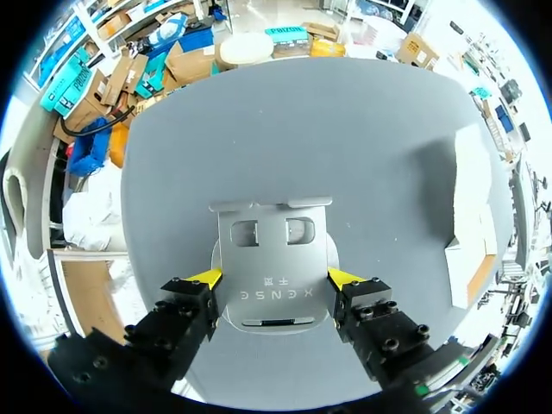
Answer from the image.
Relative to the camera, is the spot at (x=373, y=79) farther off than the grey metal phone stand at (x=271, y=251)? Yep.
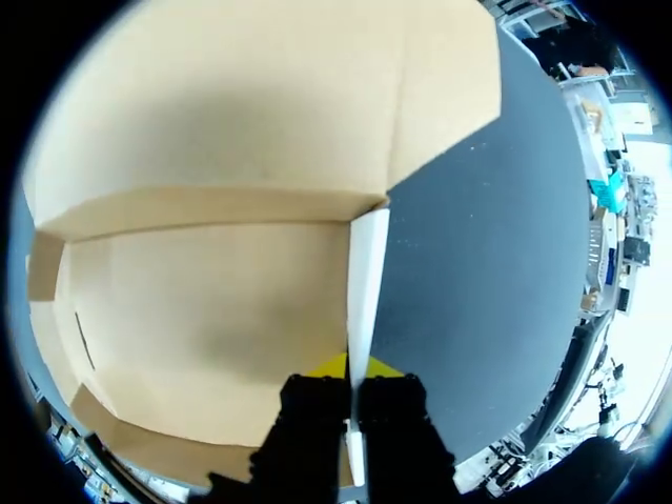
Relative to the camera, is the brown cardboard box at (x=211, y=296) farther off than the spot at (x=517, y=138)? Nope.
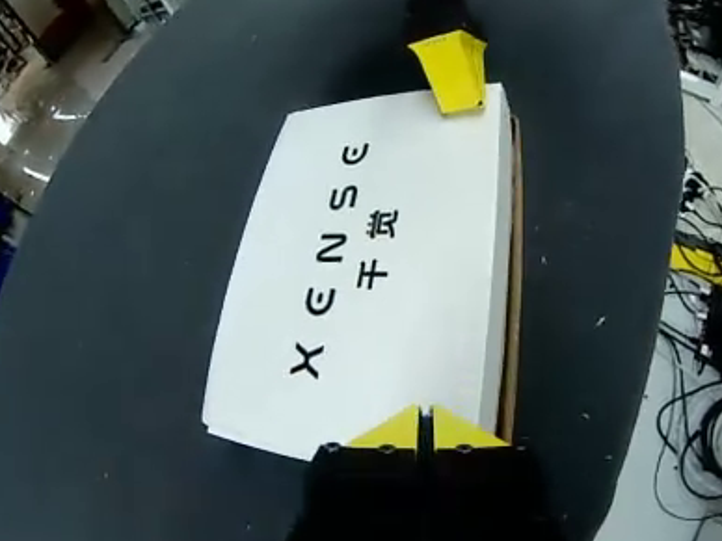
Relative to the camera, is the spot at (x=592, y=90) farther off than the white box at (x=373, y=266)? Yep.
